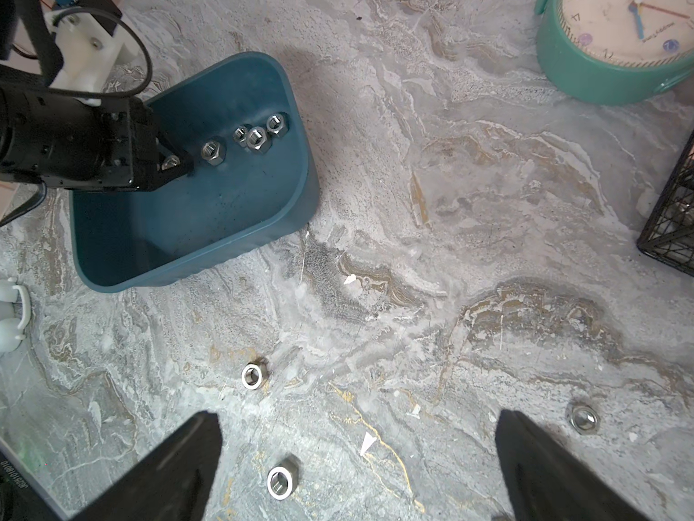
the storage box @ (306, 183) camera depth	25.5 cm.
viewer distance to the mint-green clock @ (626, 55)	22.4 cm.
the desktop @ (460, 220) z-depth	27.4 cm.
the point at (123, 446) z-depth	32.9 cm.
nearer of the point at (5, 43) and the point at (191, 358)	The point at (5, 43).
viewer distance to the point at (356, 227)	29.9 cm.
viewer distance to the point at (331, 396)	28.0 cm.
